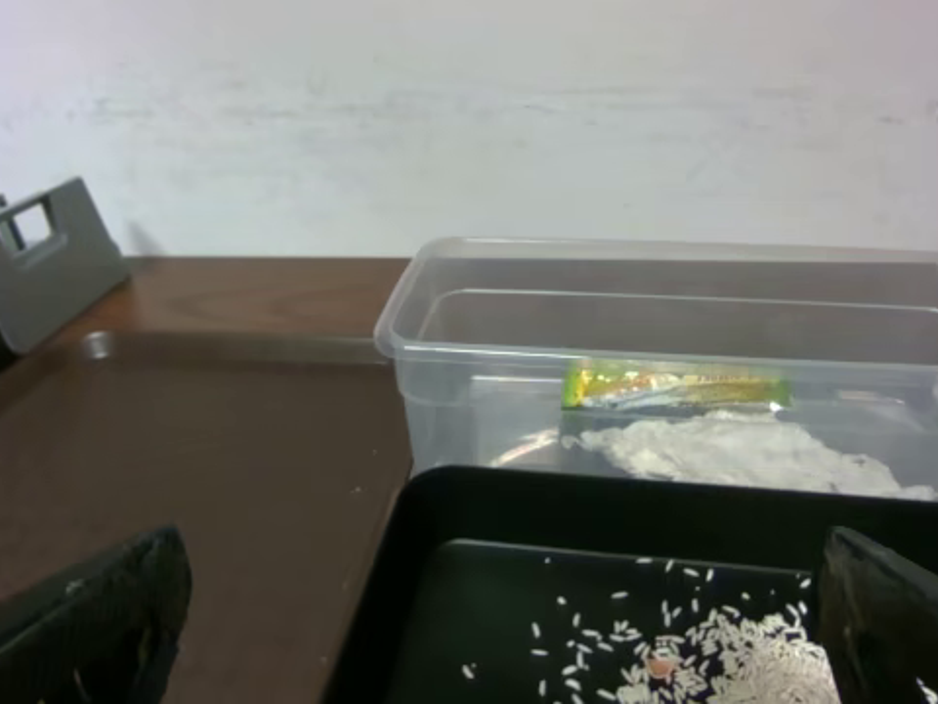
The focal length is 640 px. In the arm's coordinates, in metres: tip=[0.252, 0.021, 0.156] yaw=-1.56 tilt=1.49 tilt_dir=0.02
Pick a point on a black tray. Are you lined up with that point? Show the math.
Black tray: pixel (466, 583)
Where the gripper would land if it went straight down: below the image
Error right in the image ~ -0.024 m
Error up in the image ~ 0.134 m
Image right, in the arm's axes = (cos(yaw), sin(yaw)) = (cos(-1.56), sin(-1.56)) = (0.011, -1.000)
Image up, in the arm's axes = (-sin(yaw), cos(yaw)) = (1.000, 0.011)
Move = error right * image right + error up * image up = -0.024 * (0.011, -1.000) + 0.134 * (1.000, 0.011) = (0.134, 0.025) m
New position = tip + move = (0.252, 0.021) + (0.134, 0.025) = (0.386, 0.046) m
Length of the move = sqrt(0.134**2 + 0.025**2) = 0.136 m
Lined up (within 0.02 m)? 0.136 >= 0.02, so no
